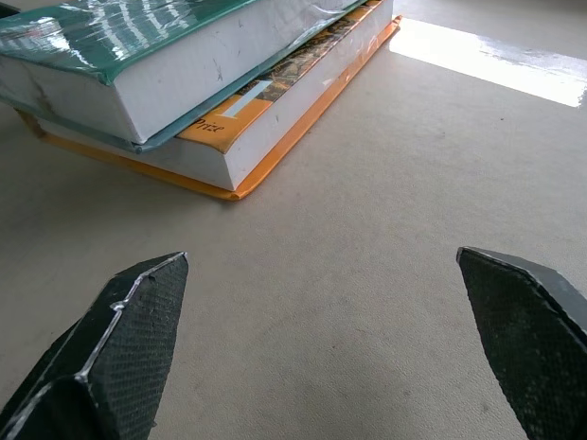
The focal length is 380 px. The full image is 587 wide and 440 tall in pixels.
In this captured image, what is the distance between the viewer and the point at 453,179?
7.25 inches

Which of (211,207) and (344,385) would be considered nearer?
(344,385)

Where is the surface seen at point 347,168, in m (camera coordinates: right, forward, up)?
(0.029, 0.198, 0.027)

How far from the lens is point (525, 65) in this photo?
26.2 cm

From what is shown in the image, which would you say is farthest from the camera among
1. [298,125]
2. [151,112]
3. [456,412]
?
[298,125]

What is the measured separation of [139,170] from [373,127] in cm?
13.7

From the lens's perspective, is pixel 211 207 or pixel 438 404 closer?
pixel 438 404

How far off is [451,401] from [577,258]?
0.08m

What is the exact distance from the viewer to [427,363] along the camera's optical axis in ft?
0.40

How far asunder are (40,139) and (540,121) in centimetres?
30.8

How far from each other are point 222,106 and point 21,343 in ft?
0.42

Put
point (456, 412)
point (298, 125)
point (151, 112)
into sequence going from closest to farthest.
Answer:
point (456, 412) → point (151, 112) → point (298, 125)

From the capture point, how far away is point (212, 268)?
0.512 ft

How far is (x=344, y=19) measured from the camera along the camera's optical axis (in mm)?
256

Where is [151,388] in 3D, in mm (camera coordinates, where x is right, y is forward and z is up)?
(-28, 73, -33)

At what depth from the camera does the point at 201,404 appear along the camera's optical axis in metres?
0.12

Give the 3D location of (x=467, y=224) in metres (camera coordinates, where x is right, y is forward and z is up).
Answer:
(0.076, 0.163, -0.002)

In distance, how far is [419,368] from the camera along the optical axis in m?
0.12

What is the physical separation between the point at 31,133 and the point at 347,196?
0.21 m

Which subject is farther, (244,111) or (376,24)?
(376,24)

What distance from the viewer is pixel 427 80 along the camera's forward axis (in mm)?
258

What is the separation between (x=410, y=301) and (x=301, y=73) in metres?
0.13

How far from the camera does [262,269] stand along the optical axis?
0.506 ft
